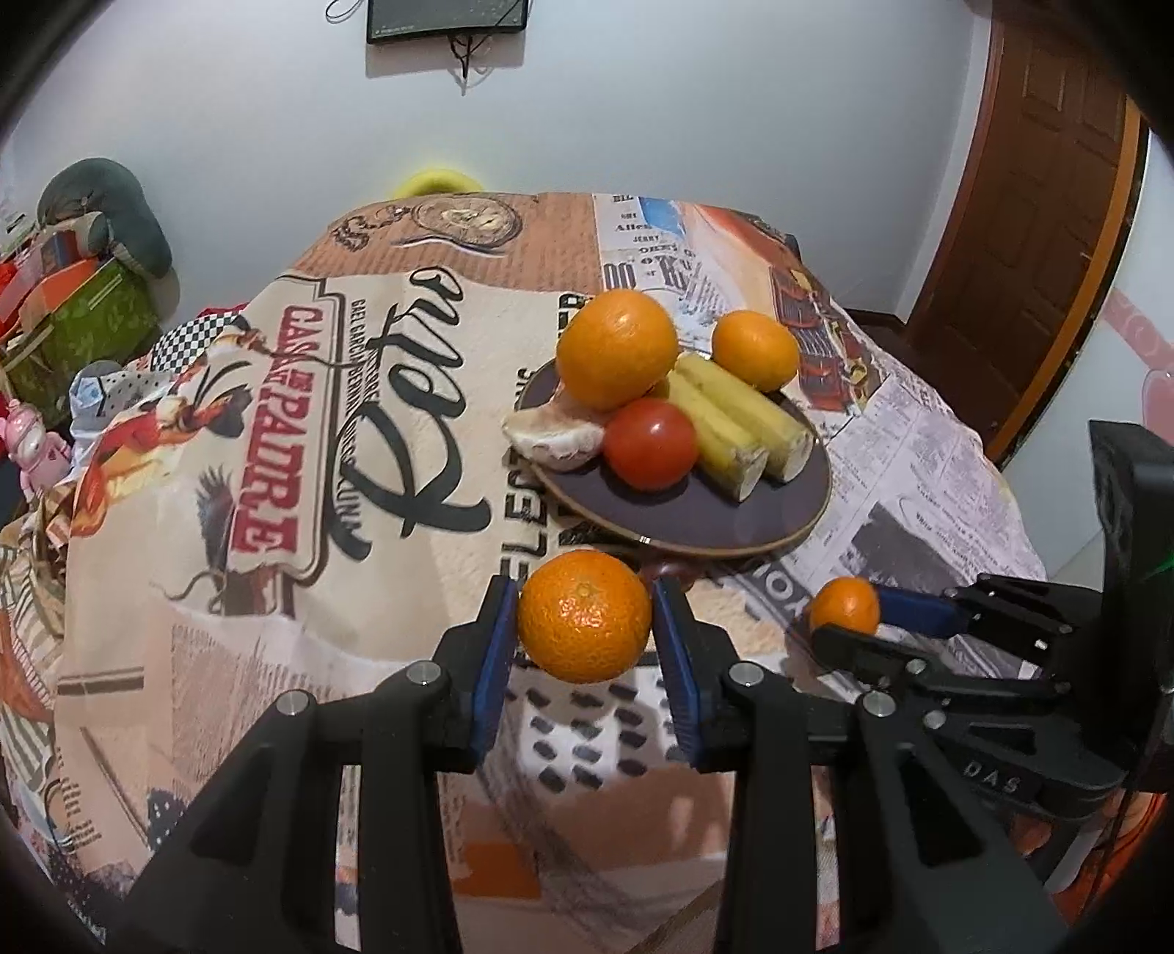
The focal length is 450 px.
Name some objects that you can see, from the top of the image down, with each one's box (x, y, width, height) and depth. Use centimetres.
- yellow round object: [392, 167, 92, 32]; 96.7 cm
- dark purple plate: [518, 361, 313, 197]; 22.9 cm
- yellow-green cut stalk: [653, 371, 115, 132]; 22.5 cm
- red tomato: [602, 398, 97, 94]; 21.3 cm

